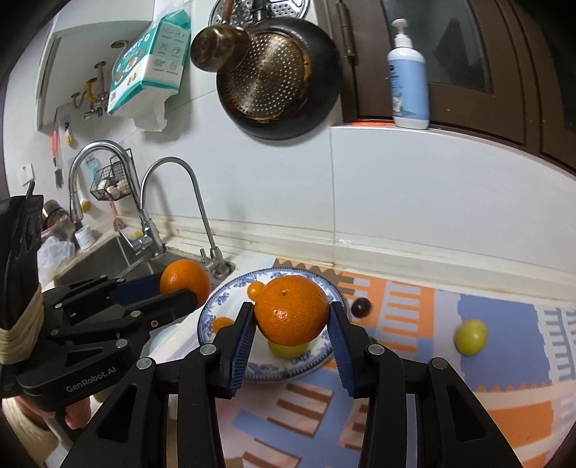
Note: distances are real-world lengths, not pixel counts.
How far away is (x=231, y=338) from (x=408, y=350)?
248 mm

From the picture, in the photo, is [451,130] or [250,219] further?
[250,219]

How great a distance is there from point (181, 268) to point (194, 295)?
0.91 inches

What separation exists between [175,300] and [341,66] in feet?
1.15

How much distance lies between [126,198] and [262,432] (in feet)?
3.11

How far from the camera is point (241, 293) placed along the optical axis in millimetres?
360

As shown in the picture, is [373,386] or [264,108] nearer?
[373,386]

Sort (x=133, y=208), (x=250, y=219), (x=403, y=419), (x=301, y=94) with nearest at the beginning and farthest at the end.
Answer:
(x=403, y=419), (x=301, y=94), (x=250, y=219), (x=133, y=208)

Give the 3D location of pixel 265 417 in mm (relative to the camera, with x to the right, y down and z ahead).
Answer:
(-27, 182, 186)

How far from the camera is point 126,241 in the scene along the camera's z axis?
48.0 centimetres

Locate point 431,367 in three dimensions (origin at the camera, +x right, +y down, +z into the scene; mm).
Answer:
(51, 44, 61)

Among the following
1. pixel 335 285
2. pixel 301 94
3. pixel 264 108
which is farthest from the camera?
pixel 335 285

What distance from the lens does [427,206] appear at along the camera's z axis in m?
0.29

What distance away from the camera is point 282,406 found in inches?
7.74

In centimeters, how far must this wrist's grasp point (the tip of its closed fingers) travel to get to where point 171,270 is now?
9.7

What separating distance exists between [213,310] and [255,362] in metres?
0.12

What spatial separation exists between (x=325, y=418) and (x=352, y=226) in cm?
29.8

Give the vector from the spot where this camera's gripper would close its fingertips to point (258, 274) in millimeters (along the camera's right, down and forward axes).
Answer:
(-59, 12, 262)

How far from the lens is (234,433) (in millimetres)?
168

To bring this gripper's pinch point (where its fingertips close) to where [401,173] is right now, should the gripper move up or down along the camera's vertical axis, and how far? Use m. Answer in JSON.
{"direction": "up", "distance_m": 0.147}

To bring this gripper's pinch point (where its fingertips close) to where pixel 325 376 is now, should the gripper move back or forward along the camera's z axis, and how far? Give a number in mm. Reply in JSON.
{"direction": "forward", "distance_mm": 96}

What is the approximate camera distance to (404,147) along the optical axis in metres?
0.27

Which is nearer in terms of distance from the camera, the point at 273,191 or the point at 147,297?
the point at 147,297

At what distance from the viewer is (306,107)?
0.27 meters

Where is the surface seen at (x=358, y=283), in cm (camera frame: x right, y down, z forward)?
(11.2, 5.9, 35.4)

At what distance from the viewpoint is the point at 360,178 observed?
1.063ft

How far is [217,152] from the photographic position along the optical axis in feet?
1.36
